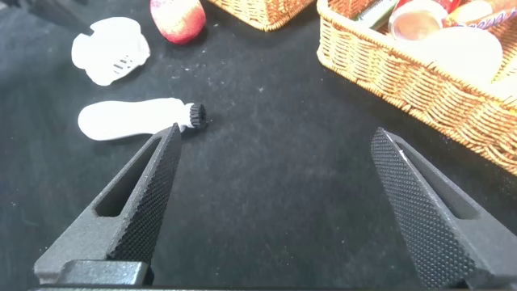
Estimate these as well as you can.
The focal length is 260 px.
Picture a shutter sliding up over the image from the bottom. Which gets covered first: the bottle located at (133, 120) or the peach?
the bottle
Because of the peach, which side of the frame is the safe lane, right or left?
right
